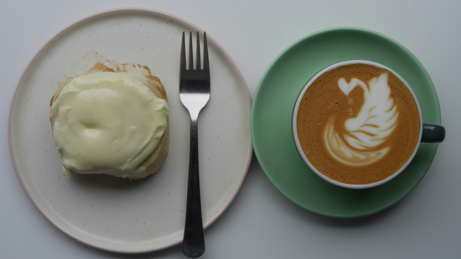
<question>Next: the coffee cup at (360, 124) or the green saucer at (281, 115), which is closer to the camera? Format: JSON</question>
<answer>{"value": "coffee cup"}</answer>
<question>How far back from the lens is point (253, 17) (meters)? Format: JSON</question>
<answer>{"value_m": 0.317}</answer>
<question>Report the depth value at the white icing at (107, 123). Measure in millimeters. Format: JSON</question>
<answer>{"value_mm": 261}</answer>
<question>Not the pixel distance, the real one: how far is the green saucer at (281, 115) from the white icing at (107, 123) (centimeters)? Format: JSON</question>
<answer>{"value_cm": 14.2}</answer>
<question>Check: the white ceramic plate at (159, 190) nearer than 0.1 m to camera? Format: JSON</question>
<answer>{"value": false}</answer>
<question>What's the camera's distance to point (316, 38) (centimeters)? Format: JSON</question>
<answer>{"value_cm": 27.6}</answer>
